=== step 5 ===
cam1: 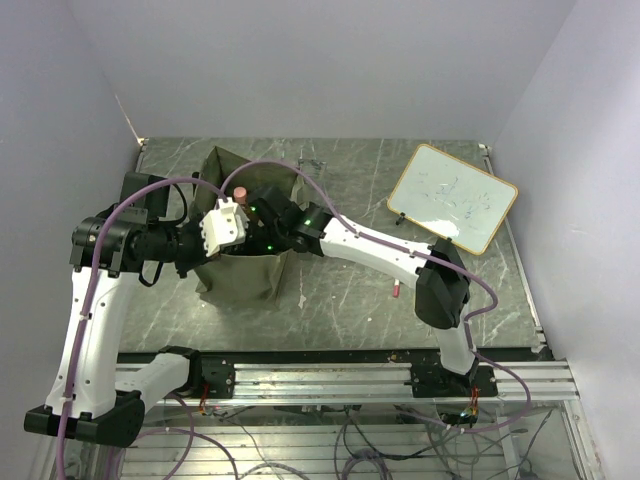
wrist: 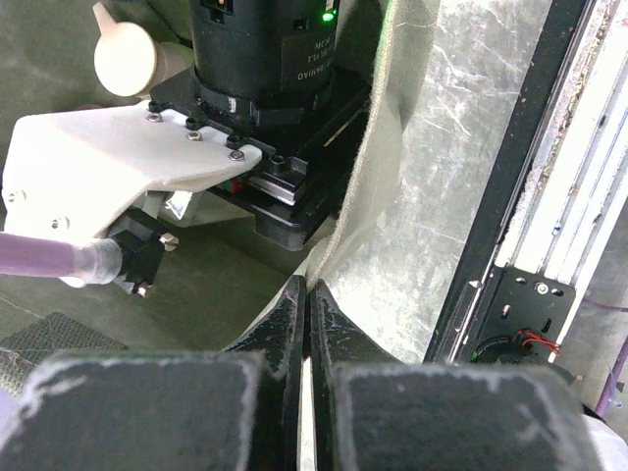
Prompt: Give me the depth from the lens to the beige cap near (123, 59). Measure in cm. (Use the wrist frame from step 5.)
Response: approximately 25.6 centimeters

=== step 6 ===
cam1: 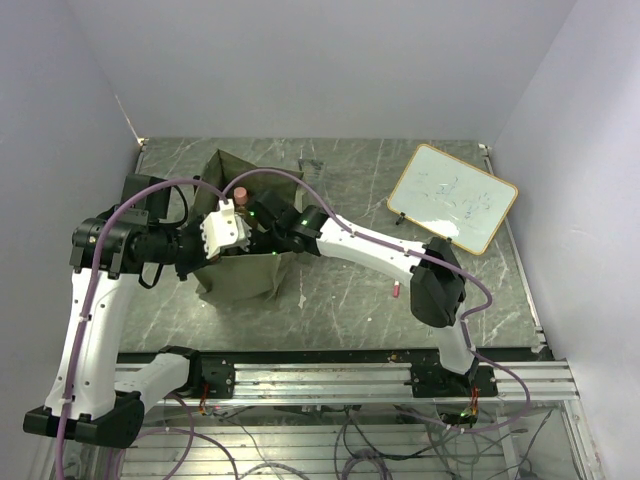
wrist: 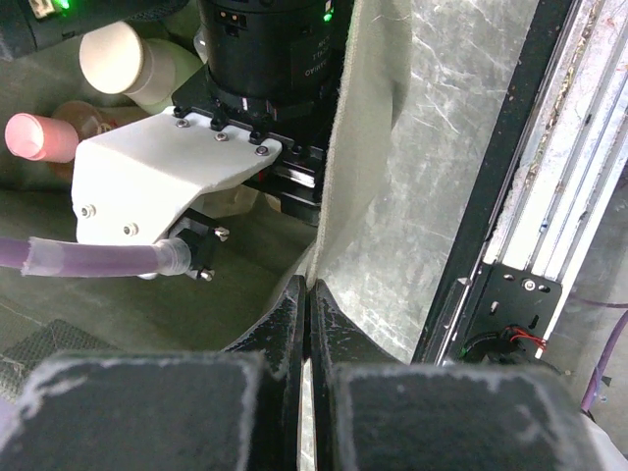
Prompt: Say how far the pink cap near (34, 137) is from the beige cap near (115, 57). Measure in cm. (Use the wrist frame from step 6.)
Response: approximately 7.5 centimeters

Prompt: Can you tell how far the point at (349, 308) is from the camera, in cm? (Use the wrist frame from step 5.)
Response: approximately 43.2 centimeters

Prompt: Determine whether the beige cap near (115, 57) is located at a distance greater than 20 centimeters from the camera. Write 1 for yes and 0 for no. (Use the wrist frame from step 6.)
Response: 1

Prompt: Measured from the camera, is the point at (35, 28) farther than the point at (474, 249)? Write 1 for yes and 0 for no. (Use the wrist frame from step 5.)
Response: 0

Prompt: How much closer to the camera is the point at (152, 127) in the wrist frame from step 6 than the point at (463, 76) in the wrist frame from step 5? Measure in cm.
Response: 21.9 centimeters

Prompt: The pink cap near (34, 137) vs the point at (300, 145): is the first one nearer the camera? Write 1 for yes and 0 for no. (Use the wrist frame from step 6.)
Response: 0

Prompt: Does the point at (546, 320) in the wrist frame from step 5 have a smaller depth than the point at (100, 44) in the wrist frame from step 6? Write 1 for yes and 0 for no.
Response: 0

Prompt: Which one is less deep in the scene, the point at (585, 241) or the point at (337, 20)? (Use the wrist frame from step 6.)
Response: the point at (337, 20)

